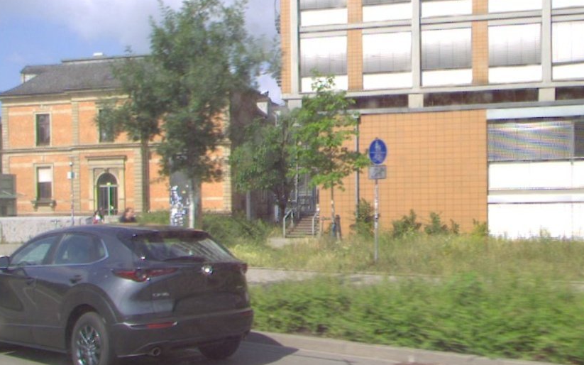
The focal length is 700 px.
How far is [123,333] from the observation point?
6.51m

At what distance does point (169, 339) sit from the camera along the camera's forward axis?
6.53 metres

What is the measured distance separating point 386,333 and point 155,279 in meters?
3.04

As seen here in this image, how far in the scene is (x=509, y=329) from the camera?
734cm

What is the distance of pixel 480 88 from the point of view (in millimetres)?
36540

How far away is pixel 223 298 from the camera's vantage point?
7040mm

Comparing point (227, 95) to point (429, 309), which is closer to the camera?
point (429, 309)

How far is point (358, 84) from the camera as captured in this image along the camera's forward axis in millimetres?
38695

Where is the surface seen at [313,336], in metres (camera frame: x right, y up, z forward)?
(0.29, -1.89, 8.80)

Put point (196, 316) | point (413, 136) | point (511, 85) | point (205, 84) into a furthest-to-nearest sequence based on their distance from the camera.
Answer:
1. point (511, 85)
2. point (413, 136)
3. point (205, 84)
4. point (196, 316)

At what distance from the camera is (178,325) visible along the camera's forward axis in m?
6.58

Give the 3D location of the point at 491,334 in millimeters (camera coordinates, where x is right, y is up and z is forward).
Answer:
(2157, -1573, 7321)

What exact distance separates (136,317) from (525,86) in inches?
1297

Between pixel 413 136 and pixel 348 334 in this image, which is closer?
pixel 348 334

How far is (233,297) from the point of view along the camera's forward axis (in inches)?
284

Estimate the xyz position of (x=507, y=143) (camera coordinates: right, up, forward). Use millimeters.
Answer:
(8577, 1518, 27278)

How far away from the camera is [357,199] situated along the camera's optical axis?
85.6 feet

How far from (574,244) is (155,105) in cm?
1057

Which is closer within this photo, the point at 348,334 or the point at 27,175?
the point at 348,334

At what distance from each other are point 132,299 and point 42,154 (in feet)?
181

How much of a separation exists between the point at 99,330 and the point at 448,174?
19809 millimetres

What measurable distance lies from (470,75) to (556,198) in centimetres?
1430

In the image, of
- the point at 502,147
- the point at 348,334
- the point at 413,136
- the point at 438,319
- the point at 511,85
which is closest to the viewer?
the point at 438,319
